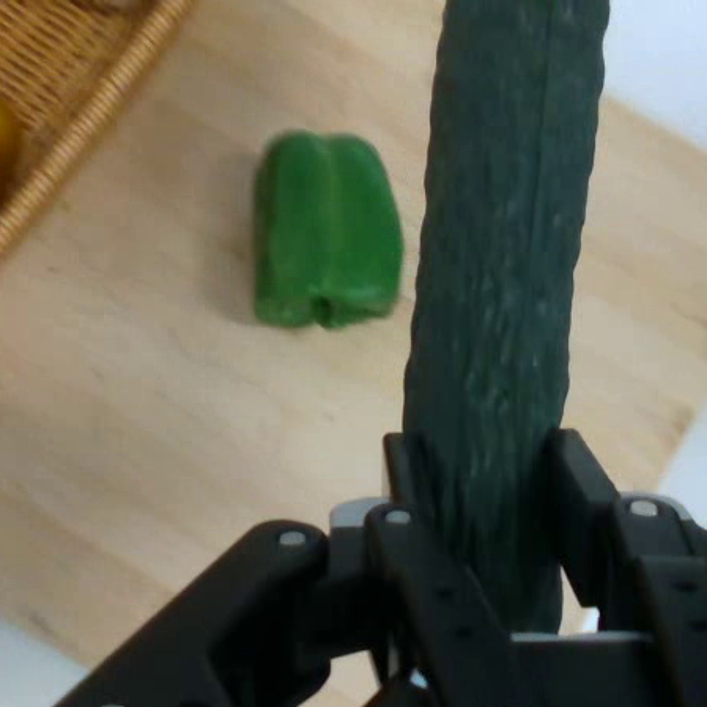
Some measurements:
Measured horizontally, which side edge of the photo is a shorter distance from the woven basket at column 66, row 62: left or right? left
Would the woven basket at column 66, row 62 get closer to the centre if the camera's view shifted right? no
